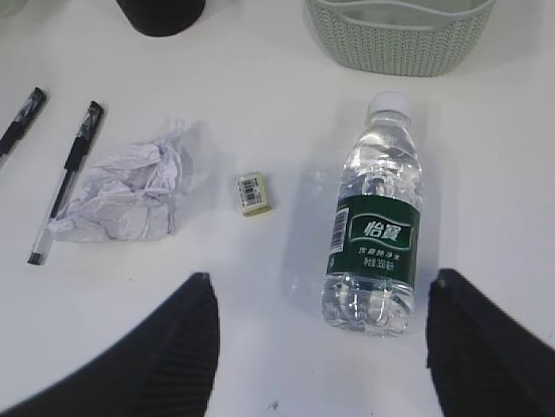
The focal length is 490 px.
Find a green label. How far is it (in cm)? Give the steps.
Position in the image: (374, 243)
Opposite edges: (333, 231), (416, 244)
Size in the image = √((416 − 333)² + (244 − 231)²) = 84 px
True size ≈ 5.6 cm
Depth = focal length × true size / size in the image = 490 × 5.6 / 84 = 32.7 cm
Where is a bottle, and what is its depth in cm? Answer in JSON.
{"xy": [367, 296], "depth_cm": 30.6}
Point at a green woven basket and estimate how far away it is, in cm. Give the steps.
Position in the image: (389, 16)
Opposite edges: (312, 17), (488, 17)
Size in the image = 488 − 312 = 176 px
True size ≈ 13.1 cm
Depth = focal length × true size / size in the image = 490 × 13.1 / 176 = 36.5 cm
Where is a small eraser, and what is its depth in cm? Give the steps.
Position in the image: (251, 185)
Opposite edges: (248, 173), (258, 213)
Size in the image = √((258 − 248)² + (213 − 173)²) = 41 px
True size ≈ 3.4 cm
Depth = focal length × true size / size in the image = 490 × 3.4 / 41 = 40.6 cm
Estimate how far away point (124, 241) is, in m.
0.40
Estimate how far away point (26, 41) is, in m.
0.50
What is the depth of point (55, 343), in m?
0.37
